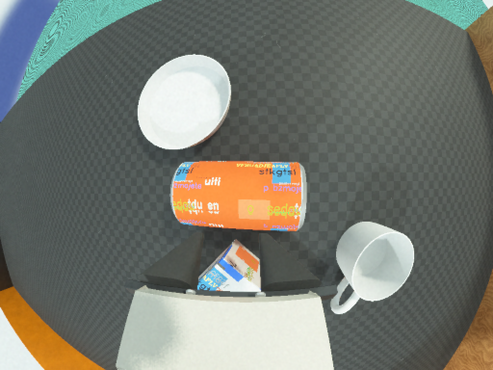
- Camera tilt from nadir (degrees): 8 degrees
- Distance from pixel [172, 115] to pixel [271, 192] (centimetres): 17.0 cm
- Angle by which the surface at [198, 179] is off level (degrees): 27 degrees
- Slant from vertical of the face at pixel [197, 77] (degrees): 90 degrees
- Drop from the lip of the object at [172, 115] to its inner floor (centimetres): 2.0 cm
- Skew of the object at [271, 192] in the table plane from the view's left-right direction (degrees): 1 degree
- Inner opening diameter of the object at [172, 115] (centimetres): 12.5 cm
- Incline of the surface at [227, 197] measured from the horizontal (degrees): 1 degree
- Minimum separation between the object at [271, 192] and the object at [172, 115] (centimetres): 2.0 cm
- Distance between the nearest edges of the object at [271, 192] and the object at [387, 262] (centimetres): 5.9 cm
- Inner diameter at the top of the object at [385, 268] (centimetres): 7.3 cm
